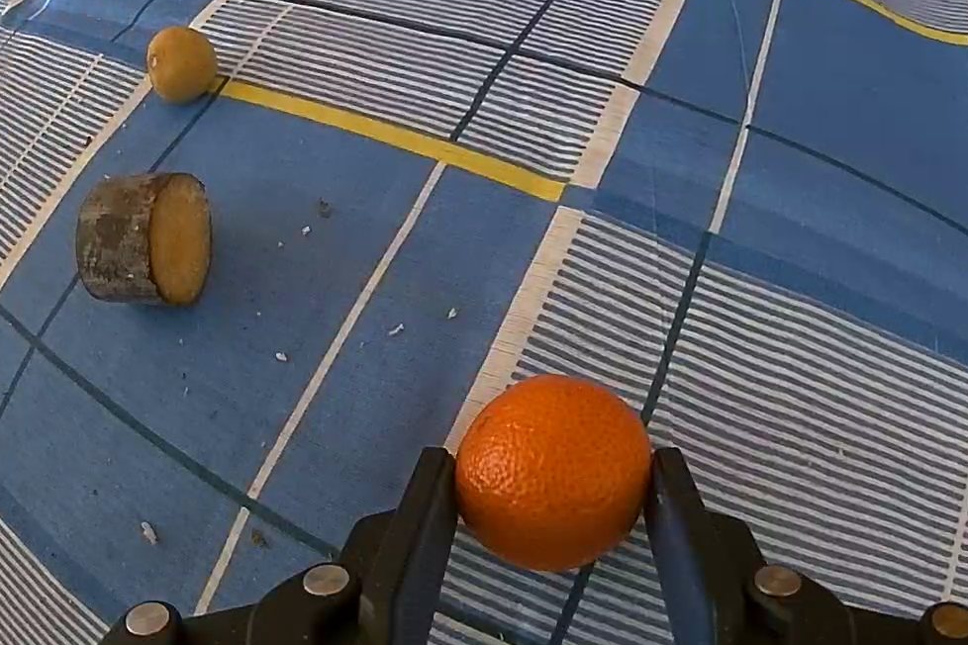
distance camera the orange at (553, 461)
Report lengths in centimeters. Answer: 10.4 cm.
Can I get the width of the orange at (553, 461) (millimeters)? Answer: 35 mm.
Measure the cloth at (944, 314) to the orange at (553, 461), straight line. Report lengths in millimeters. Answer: 128 mm.
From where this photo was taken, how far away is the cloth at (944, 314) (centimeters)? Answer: 15.2 cm.
